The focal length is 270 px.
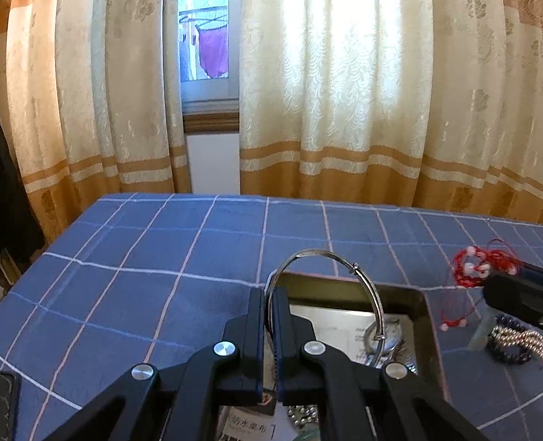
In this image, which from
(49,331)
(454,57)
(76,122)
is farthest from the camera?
(76,122)

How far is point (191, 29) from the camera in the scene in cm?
99.5

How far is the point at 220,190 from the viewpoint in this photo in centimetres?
88.3

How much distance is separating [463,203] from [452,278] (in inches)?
25.01

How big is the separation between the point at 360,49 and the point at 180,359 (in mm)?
740

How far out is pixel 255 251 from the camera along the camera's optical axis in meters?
0.331

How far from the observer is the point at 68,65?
52.9cm

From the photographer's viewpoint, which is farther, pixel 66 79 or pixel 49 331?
pixel 66 79

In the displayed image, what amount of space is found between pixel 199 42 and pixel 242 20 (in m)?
0.671

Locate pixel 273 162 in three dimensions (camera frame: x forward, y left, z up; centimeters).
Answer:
(76.2, -0.6, 16.9)

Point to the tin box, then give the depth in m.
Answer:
(420, 300), 0.209 m

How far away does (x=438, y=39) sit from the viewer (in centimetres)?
52.9

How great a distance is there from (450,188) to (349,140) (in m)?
0.402

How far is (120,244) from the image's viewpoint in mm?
332

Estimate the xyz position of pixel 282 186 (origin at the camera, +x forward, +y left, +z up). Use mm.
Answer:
(804, -35, 103)

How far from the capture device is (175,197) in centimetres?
45.2

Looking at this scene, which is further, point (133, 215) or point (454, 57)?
point (454, 57)

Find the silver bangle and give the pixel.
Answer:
(332, 260)

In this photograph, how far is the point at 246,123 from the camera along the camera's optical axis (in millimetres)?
670
